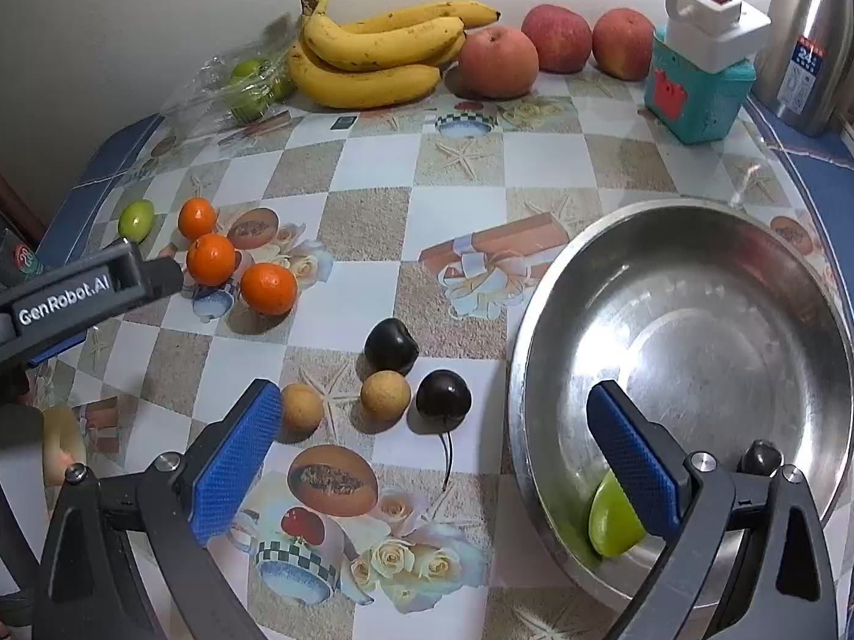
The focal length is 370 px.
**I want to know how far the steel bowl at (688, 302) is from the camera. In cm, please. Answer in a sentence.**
From the viewpoint of this photo, the steel bowl at (688, 302) is 18.8 cm away.

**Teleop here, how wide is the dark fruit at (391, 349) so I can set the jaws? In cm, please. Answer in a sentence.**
The span of the dark fruit at (391, 349) from edge to edge is 2.8 cm.

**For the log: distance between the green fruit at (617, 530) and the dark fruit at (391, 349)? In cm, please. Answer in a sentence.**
The dark fruit at (391, 349) lies at a distance from the green fruit at (617, 530) of about 14.0 cm.

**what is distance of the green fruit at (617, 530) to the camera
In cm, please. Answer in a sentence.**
The camera sees the green fruit at (617, 530) at a depth of 11.7 cm.

